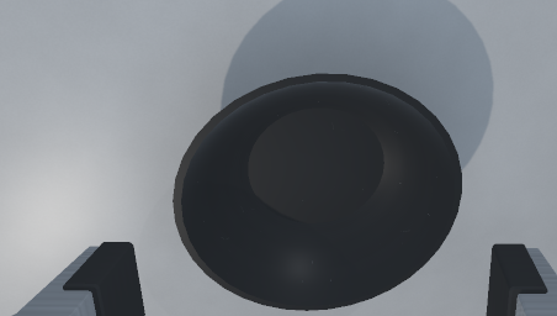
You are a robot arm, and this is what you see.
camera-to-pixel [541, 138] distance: 236 mm
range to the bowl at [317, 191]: 243 mm
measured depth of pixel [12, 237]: 256 mm
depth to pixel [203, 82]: 219 mm
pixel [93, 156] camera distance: 235 mm
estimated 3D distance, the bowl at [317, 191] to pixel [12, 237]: 134 mm
